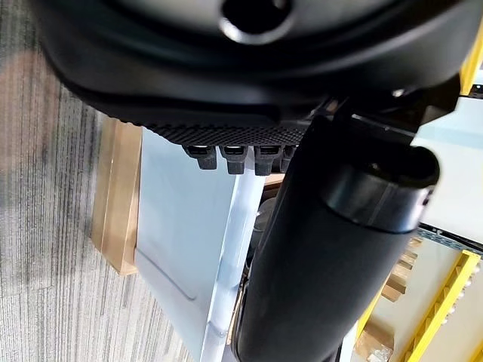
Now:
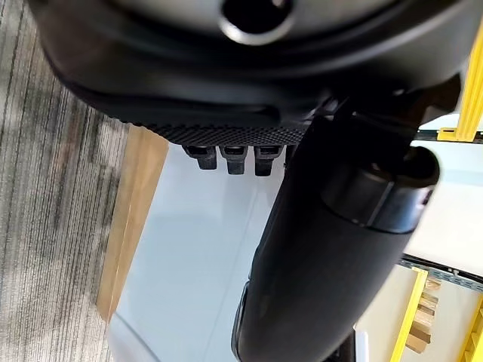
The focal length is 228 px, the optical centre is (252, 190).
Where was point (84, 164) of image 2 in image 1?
[65, 96]
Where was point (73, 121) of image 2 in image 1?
hidden
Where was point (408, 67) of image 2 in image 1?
on the gripper
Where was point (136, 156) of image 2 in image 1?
hidden
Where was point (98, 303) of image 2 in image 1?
[92, 235]
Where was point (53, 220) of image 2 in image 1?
[40, 154]
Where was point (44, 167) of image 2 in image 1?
[24, 97]
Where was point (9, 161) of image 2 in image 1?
out of view
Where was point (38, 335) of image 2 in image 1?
[36, 261]
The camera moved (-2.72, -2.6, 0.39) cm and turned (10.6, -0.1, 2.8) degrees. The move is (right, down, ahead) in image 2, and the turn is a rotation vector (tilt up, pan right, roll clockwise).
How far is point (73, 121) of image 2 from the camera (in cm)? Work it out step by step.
Same point in image 1: hidden, so can't triangulate
Estimated depth ≈ 43.2 cm
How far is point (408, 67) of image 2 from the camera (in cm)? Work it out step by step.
Same point in image 1: it moves with the camera, so can't triangulate
Estimated depth ≈ 4.3 cm
